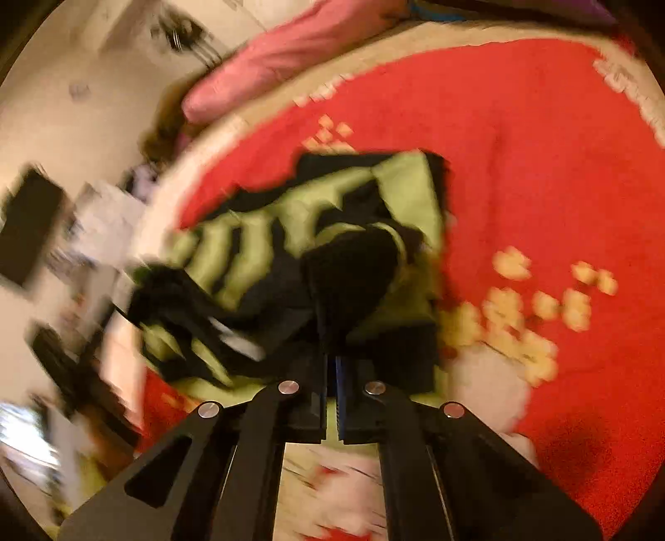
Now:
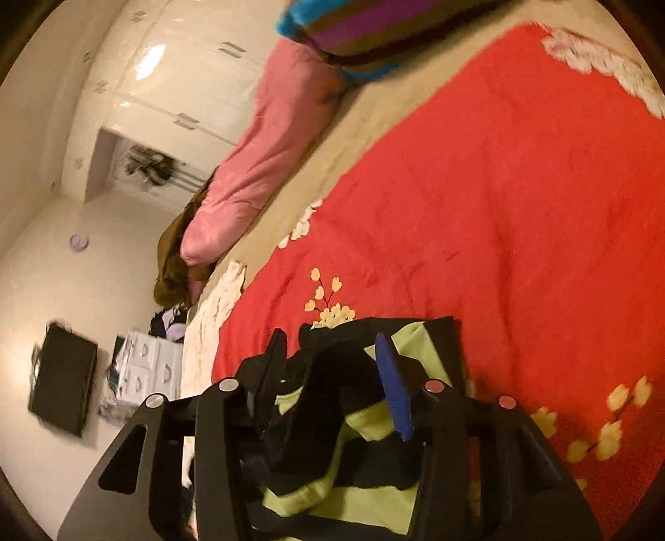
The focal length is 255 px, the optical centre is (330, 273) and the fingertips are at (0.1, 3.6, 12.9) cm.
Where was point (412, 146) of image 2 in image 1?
[449, 63]
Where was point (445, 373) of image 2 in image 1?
[428, 192]
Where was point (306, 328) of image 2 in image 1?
[302, 158]
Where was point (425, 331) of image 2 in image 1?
[420, 157]
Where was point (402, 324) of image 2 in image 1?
[399, 155]
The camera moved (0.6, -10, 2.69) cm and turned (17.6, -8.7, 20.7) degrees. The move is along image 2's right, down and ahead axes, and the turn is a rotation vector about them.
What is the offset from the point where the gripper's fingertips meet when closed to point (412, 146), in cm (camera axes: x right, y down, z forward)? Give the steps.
Match in image 1: (449, 63)
Lens distortion: too large to triangulate
Depth by eye ~ 26.1 cm
Right of the camera ~ 9.6 cm
Down from the camera ~ -14.8 cm
From the fingertips = (right, down, depth) - fingertips = (9.6, -14.8, 26.1) - (0.1, 3.6, 12.9) = (9.5, -18.4, 13.2) cm
Would closing now pinch that exact spot? no
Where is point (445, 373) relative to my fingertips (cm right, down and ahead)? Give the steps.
Match in image 1: (428, 192)
Lens distortion: too large to triangulate
Depth by eye ~ 14.6 cm
Right of the camera ~ 7.5 cm
Down from the camera ~ 6.6 cm
From the fingertips = (right, down, depth) - fingertips = (7.5, 6.6, 14.6) - (0.1, 3.6, 12.9) = (7.4, 3.0, 1.7) cm
Would closing now pinch that exact spot? no
